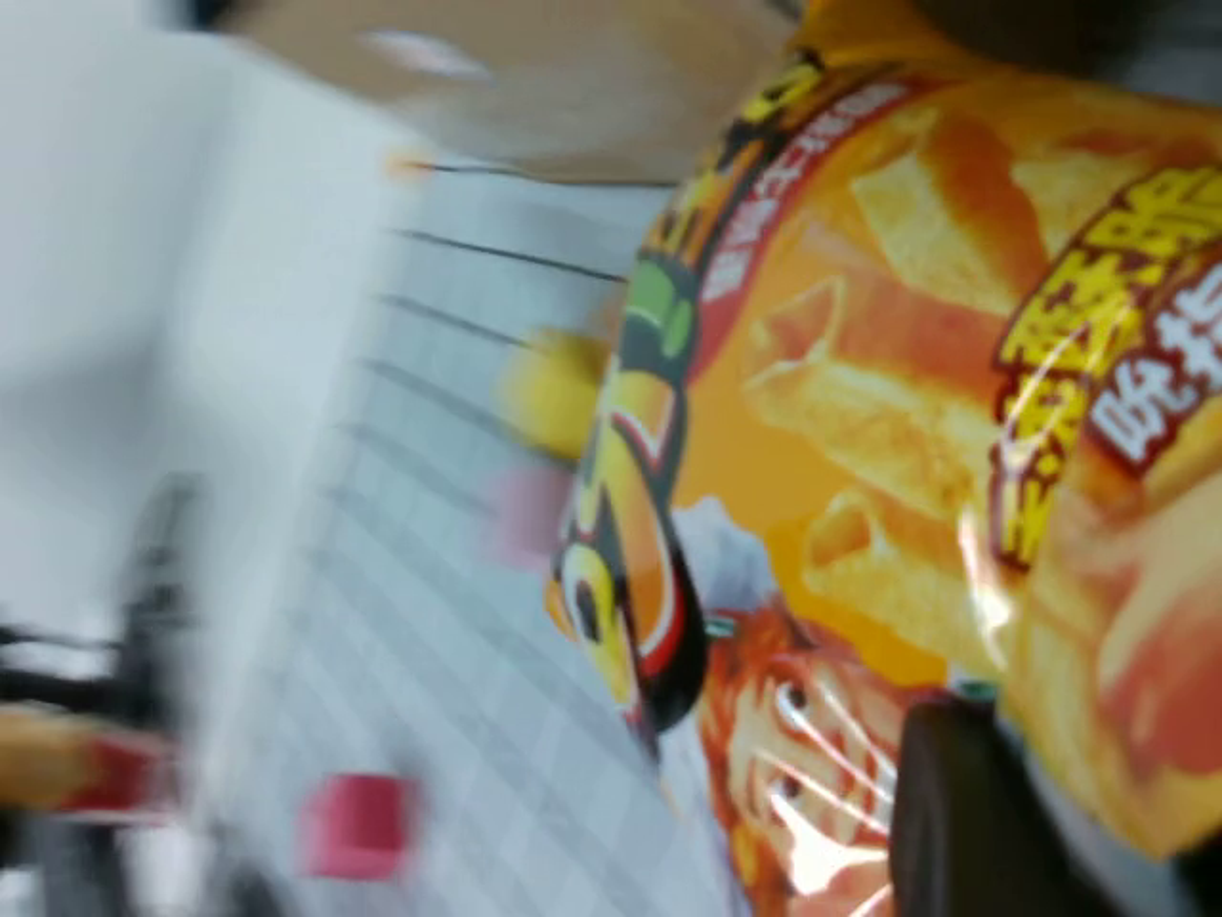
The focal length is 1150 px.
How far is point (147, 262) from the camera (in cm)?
116.2
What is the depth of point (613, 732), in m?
0.40
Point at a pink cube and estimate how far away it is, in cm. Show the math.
Position in the image: (358, 810)
Edge pixels: (349, 879), (362, 775)
Span in the image = sqrt((362 - 349)^2 + (879 - 775)^2) = 105 px
Physical span: about 4.3 cm
Distance from the camera = focal length * physical span / span in the image = 1150 * 4.3 / 105 = 47.1 cm
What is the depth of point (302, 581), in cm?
67.1
